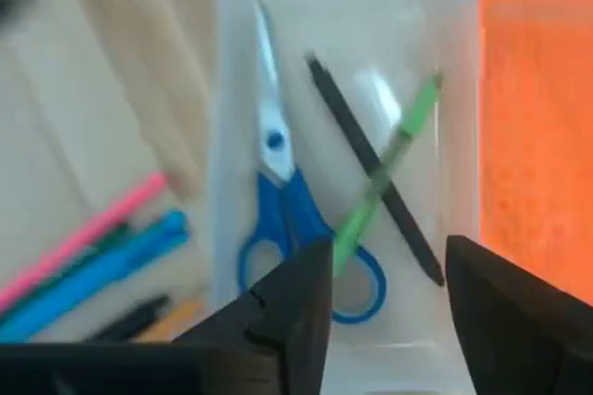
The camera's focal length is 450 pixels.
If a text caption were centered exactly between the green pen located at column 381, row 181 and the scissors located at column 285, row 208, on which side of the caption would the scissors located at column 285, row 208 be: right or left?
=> left
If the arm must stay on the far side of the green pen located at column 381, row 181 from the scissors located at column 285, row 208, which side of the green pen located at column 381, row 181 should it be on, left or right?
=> right
